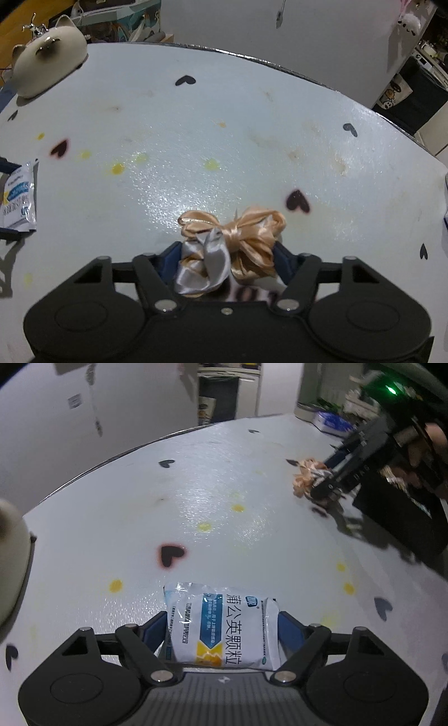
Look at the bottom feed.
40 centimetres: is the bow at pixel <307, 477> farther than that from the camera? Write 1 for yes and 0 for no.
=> 0
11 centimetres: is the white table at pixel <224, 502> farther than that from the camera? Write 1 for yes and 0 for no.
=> 1
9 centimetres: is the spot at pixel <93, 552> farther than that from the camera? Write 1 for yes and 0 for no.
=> 1
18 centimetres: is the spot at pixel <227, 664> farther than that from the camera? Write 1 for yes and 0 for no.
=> 0
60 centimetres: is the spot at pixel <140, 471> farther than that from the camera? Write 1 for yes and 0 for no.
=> 0
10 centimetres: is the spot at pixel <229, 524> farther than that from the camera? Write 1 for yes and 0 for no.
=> 1
